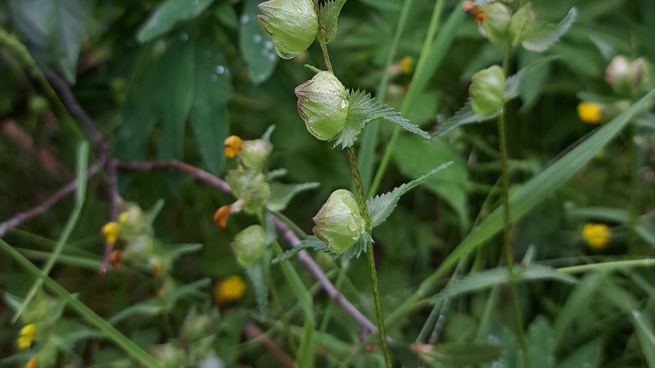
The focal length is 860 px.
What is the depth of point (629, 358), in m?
0.288
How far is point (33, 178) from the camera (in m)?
0.388
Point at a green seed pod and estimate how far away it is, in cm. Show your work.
Location: (340, 221)
Endpoints: (338, 252), (341, 188)
Span in the image = sqrt((341 - 338)^2 + (252 - 188)^2) = 64 px
Physical span: about 1.2 cm
Depth = focal length * physical span / span in the image = 860 * 1.2 / 64 = 16.1 cm
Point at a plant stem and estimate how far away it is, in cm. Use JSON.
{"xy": [374, 279], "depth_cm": 17.4}
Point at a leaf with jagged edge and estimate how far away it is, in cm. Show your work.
Location: (367, 115)
Endpoints: (346, 118), (424, 131)
Span in the image = sqrt((424 - 346)^2 + (131 - 118)^2) = 79 px
Physical span: about 1.5 cm
Depth = focal length * physical span / span in the image = 860 * 1.5 / 79 = 16.3 cm
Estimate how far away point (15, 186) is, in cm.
38.7
